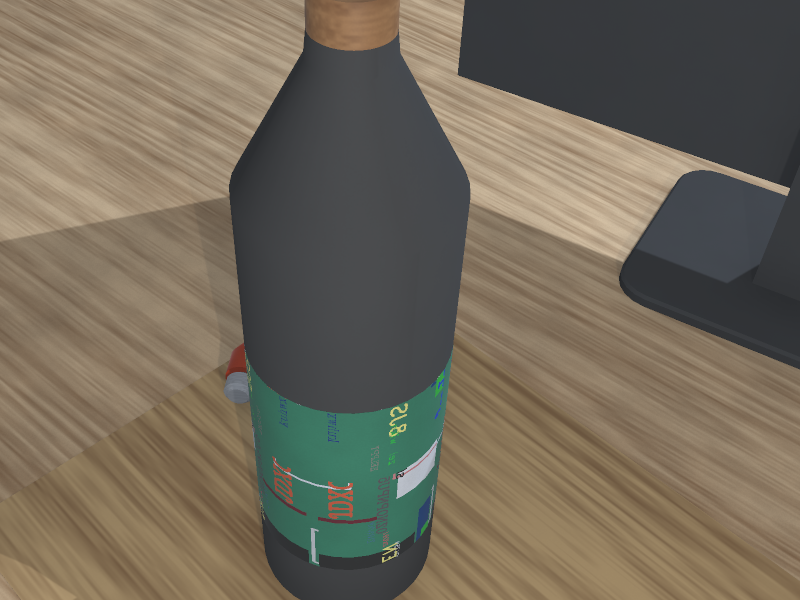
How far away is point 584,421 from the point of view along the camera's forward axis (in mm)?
576

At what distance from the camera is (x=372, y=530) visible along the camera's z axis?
1.419ft

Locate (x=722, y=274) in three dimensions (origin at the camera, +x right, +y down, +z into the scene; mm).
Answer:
(222, -18, 663)

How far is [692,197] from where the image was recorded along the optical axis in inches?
28.53

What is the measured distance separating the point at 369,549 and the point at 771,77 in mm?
382

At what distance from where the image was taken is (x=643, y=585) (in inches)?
19.60

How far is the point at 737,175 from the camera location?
2.510 feet

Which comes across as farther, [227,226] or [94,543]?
[227,226]

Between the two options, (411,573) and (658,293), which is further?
(658,293)

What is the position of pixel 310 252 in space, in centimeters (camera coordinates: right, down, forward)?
(-3.0, -1.6, 31.9)

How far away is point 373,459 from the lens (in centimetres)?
39.6

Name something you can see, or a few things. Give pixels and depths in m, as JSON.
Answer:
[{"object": "bottle", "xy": [348, 306], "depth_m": 0.333}]

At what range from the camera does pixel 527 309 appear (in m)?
0.644

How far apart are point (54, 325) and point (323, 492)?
285mm

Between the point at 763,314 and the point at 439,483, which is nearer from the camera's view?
the point at 439,483

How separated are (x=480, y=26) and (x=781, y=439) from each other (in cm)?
34.2

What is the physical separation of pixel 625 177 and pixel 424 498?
1.313ft

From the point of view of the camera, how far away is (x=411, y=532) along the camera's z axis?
1.488ft
